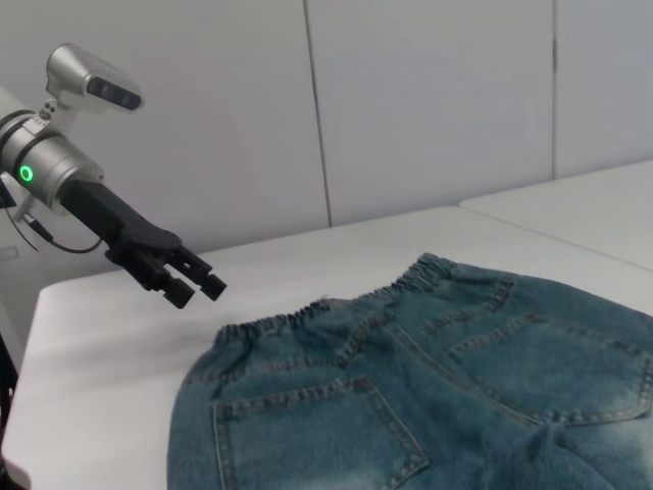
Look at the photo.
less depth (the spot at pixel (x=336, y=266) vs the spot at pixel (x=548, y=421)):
the spot at pixel (x=548, y=421)
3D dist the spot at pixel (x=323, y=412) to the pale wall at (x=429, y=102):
613 mm
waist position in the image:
(x=307, y=317)
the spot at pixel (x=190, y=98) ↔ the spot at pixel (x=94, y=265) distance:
263 mm
